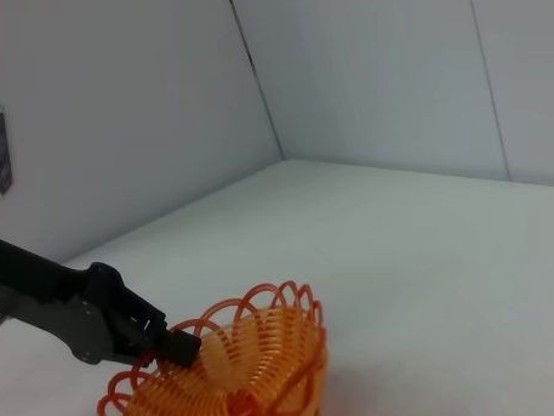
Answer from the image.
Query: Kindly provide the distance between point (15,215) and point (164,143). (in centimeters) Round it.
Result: 19
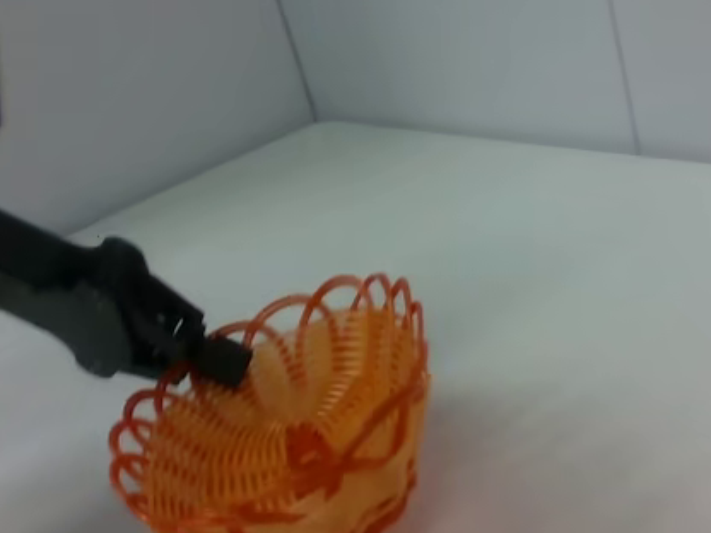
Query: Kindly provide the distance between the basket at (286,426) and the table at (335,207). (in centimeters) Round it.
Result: 31
